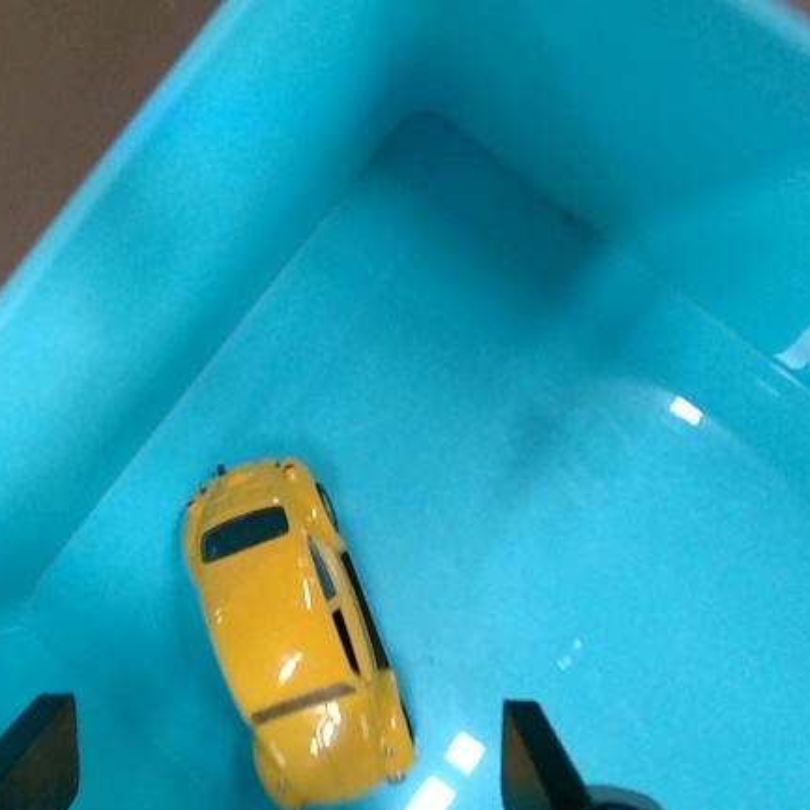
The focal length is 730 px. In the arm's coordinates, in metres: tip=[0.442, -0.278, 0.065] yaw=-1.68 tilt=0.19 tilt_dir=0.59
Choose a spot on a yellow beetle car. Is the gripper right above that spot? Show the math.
Yellow beetle car: at (311, 681)
Where the gripper would land: (319, 670)
Offset right in the picture ≈ -0.002 m
Offset up in the picture ≈ -0.003 m
Picture right, in the arm's axes = (cos(yaw), sin(yaw)) = (cos(-1.68), sin(-1.68)) = (-0.109, -0.994)
Picture up, in the arm's axes = (-sin(yaw), cos(yaw)) = (0.994, -0.109)
Move = offset right × picture right + offset up × picture up = -0.002 × (-0.109, -0.994) + (-0.003) × (0.994, -0.109) = (-0.003, 0.002) m
New position = tip + move = (0.442, -0.278) + (-0.003, 0.002) = (0.439, -0.276) m
Distance to move = √((-0.003)² + 0.002²) = 0.004 m
Lined up (within 0.02 m)? 0.004 < 0.02, so yes
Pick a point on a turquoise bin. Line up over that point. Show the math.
Turquoise bin: at (569, 279)
Where the gripper would land: (319, 670)
Offset right in the picture ≈ 0.077 m
Offset up in the picture ≈ 0.115 m
Picture right, in the arm's axes = (cos(yaw), sin(yaw)) = (cos(-1.68), sin(-1.68)) = (-0.109, -0.994)
Picture up, in the arm's axes = (-sin(yaw), cos(yaw)) = (0.994, -0.109)
Move = offset right × picture right + offset up × picture up = 0.077 × (-0.109, -0.994) + 0.115 × (0.994, -0.109) = (0.106, -0.089) m
New position = tip + move = (0.442, -0.278) + (0.106, -0.089) = (0.548, -0.367) m
Distance to move = √(0.106² + (-0.089)²) = 0.138 m
Lined up already (within 0.02 m)? 0.138 ≥ 0.02, so no
